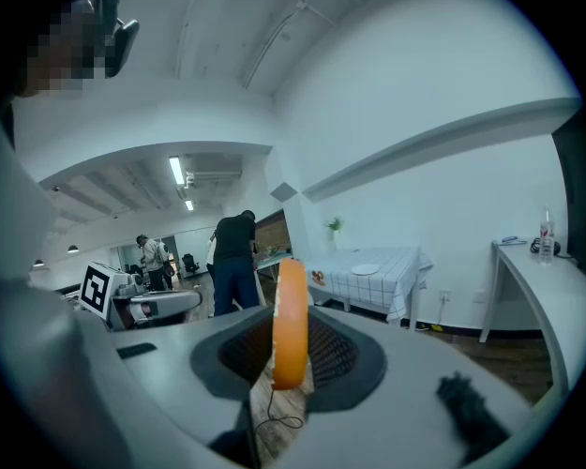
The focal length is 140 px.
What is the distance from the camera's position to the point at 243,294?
118.7cm

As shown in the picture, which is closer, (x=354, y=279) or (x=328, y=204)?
(x=354, y=279)

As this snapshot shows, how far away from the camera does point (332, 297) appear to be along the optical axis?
1755mm

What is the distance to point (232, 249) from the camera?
4.017 ft

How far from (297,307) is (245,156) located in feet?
12.191

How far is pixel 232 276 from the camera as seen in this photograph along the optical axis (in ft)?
3.724

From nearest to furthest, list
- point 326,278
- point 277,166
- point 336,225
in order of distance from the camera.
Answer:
1. point 326,278
2. point 336,225
3. point 277,166

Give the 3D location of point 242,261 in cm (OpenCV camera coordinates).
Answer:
(-45.1, 23.9, 121.0)

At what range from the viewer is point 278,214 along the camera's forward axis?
8.130 feet

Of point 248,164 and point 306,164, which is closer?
point 306,164

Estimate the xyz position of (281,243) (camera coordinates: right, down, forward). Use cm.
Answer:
(-20.7, 16.5, 259.3)

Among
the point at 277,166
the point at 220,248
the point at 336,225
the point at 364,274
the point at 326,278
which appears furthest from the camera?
the point at 277,166

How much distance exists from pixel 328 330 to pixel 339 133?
4.559 feet

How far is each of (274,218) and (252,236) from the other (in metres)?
1.182

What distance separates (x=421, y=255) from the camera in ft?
2.758

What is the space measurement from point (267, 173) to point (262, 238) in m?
1.823

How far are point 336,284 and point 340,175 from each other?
995 mm

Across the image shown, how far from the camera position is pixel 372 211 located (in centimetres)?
113.0

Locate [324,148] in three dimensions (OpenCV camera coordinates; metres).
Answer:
(0.303, -0.812, 1.205)

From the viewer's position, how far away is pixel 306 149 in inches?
55.17

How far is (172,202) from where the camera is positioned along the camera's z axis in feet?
16.138

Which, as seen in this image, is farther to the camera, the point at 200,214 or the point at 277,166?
the point at 200,214

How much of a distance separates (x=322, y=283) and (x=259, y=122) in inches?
79.98
